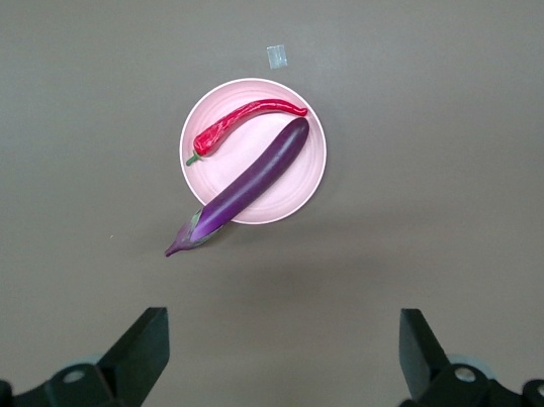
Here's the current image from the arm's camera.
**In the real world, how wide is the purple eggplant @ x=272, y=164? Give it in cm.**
About 3.7 centimetres.

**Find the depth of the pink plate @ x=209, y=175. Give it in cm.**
About 55.0 centimetres.

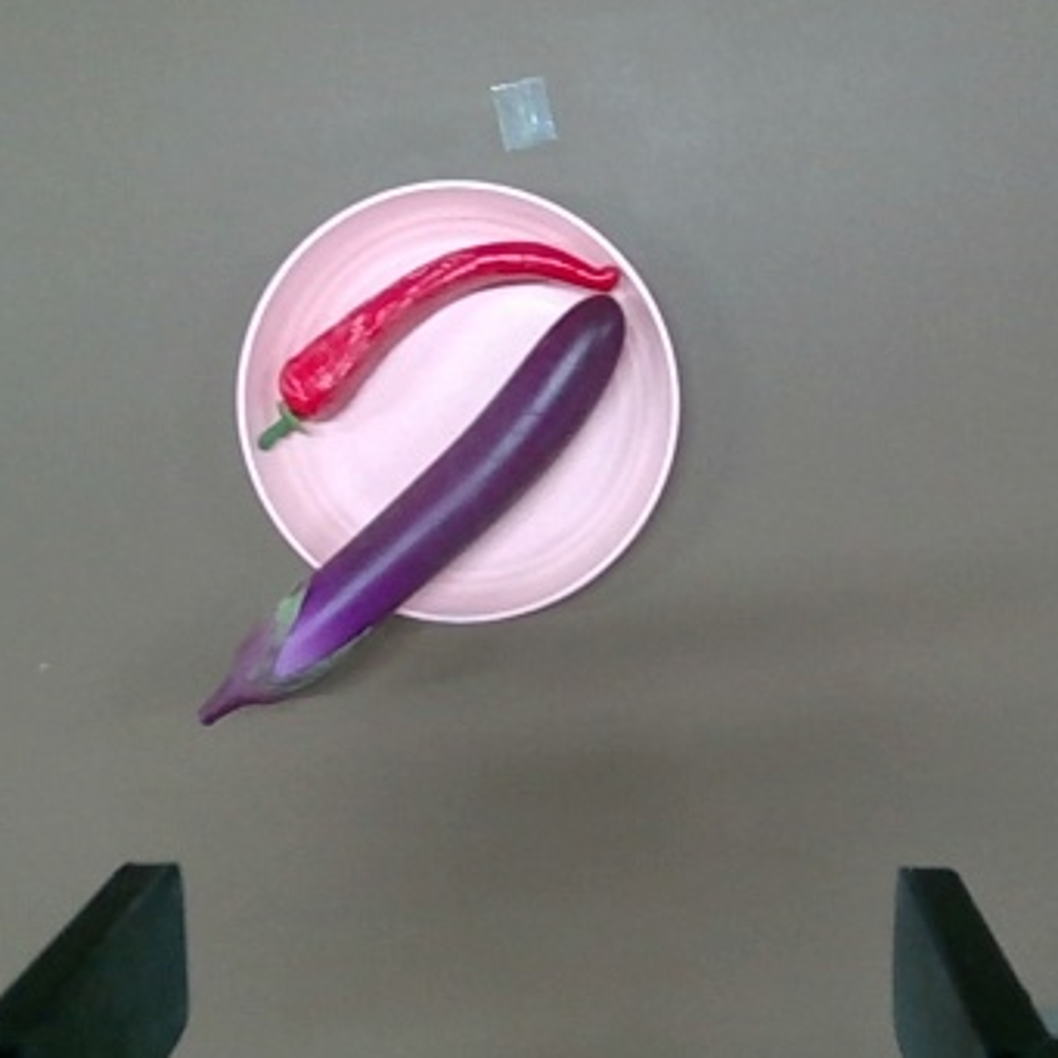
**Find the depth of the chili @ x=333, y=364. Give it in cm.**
About 53.8 centimetres.

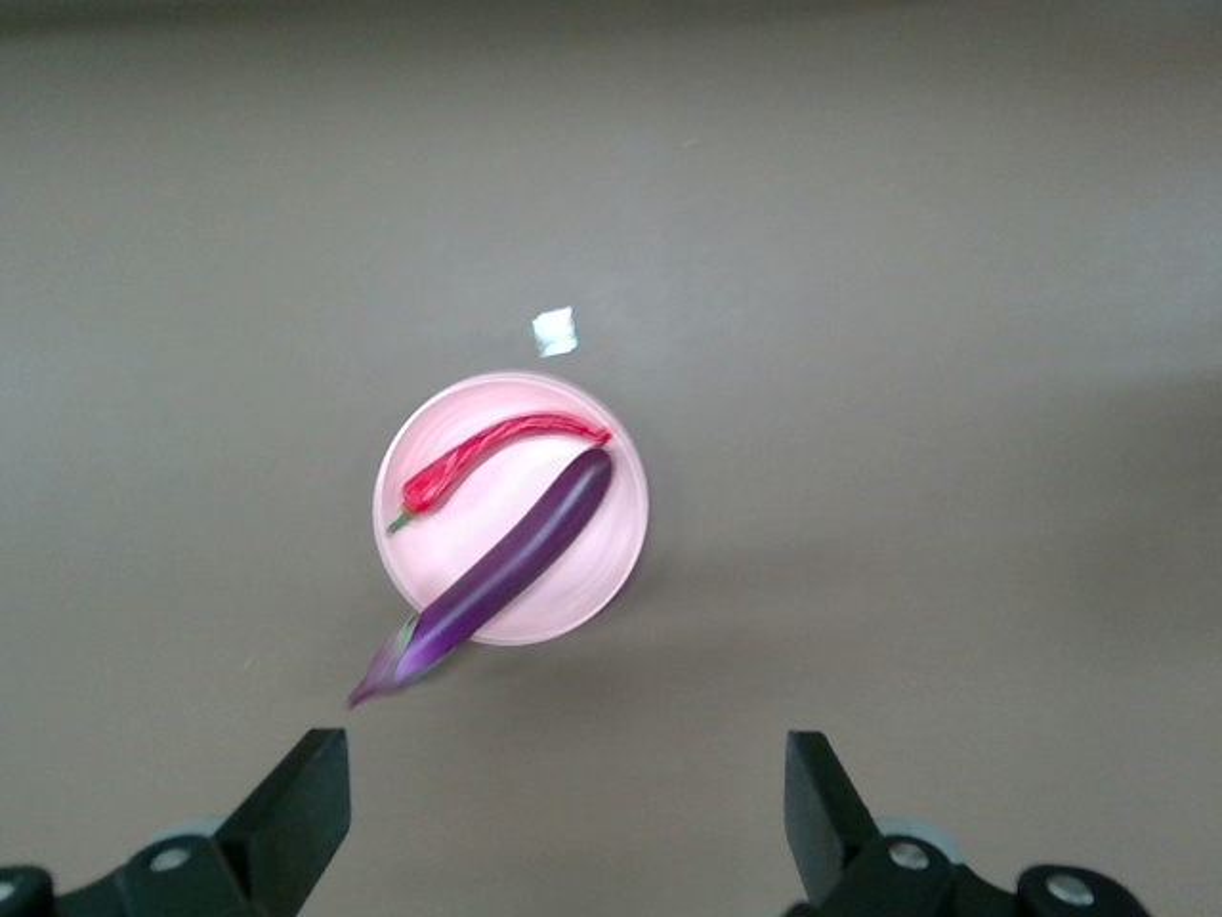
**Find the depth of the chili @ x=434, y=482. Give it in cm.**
About 54.2 centimetres.

